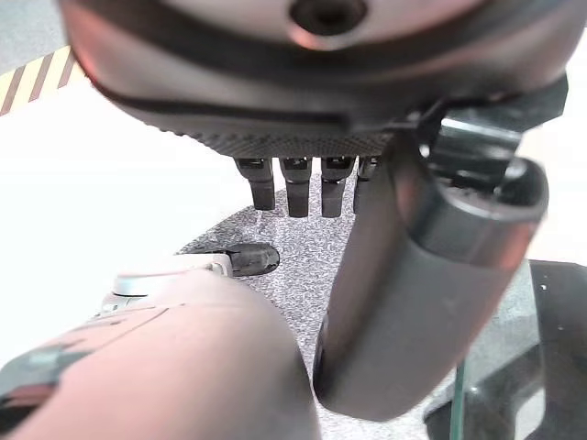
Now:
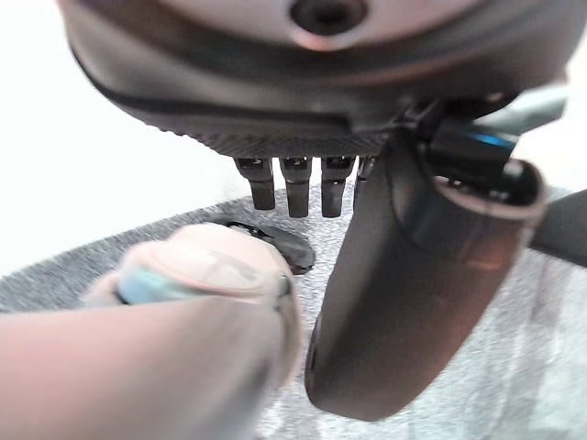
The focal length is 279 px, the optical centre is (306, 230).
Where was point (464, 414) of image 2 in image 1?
hidden
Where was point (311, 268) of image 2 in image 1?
[279, 264]
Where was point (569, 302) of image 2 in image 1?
hidden
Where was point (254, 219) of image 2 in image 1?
[221, 244]
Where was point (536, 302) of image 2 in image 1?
hidden
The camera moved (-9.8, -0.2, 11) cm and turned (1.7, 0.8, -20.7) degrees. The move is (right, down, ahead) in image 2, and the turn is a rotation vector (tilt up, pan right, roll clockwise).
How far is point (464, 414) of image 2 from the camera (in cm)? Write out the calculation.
Same point in image 1: hidden, so can't triangulate
Depth ≈ 55.0 cm
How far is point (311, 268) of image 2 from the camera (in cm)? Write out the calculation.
Same point in image 1: (279, 264)
Lens distortion: small
Without the rotation = (279, 264) rotated by (-1.7, -0.8, 20.7) degrees = (263, 260)
Shift in x = 263 - 311 = -48 px
Pixels from centre = 263 - 306 = -43 px
Depth = (focal length × move right - pixels from centre × move ahead) / shift = (279 × (-9.8) - (-43) × 11) / (-48) = (-2734.2 - (-473)) / (-48) = -2261.2 / (-48) = 47.1 cm
